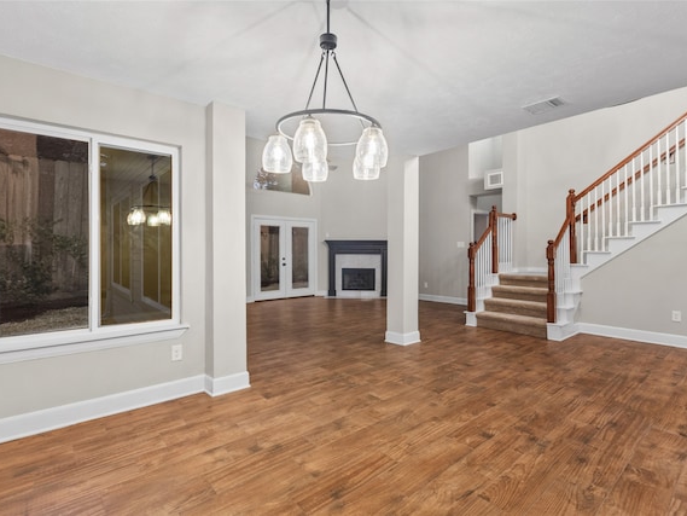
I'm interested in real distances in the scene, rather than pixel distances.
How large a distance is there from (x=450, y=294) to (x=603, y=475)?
20.6 ft

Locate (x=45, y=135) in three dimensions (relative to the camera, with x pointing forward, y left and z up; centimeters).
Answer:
(245, 207, 85)

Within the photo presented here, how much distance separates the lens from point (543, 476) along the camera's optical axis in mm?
1916

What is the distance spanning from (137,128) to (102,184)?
504mm

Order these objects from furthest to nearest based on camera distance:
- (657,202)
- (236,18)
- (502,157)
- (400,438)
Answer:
(502,157) → (657,202) → (400,438) → (236,18)

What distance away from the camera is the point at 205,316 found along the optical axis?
3.08 meters

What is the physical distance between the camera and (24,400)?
233 centimetres

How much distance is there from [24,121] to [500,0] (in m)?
2.99

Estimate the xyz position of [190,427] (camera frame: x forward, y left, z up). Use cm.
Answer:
(245, 106, -117)

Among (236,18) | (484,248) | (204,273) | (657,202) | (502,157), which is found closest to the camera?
(236,18)

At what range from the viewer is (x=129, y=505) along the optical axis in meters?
1.69

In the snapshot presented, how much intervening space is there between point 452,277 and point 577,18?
258 inches

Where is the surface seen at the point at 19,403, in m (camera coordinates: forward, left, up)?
(2.31, 2.12, -0.95)

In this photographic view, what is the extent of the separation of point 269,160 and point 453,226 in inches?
268

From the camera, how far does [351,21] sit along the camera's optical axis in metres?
1.90

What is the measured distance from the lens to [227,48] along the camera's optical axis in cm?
216

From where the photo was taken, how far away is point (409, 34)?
2018 millimetres

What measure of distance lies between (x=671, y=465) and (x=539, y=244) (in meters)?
5.34

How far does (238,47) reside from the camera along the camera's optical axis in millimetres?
2147

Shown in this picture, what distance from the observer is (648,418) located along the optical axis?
2574mm

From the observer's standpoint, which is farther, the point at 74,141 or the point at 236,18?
the point at 74,141

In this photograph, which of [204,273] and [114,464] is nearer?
[114,464]

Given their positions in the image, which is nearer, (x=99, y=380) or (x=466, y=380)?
(x=99, y=380)
